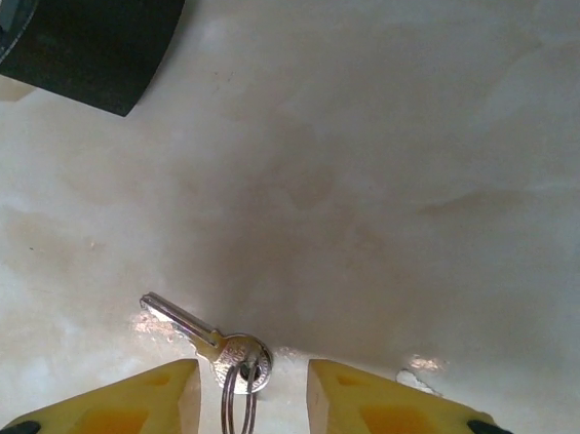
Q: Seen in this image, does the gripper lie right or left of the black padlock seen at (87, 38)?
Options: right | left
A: right
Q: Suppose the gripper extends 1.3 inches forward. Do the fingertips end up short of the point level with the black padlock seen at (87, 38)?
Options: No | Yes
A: No
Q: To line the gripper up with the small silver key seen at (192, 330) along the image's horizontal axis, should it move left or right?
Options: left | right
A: left
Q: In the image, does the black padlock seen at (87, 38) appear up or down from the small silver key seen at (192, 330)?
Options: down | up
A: up
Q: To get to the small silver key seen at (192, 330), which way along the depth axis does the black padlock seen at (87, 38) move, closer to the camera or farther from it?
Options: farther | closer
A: farther
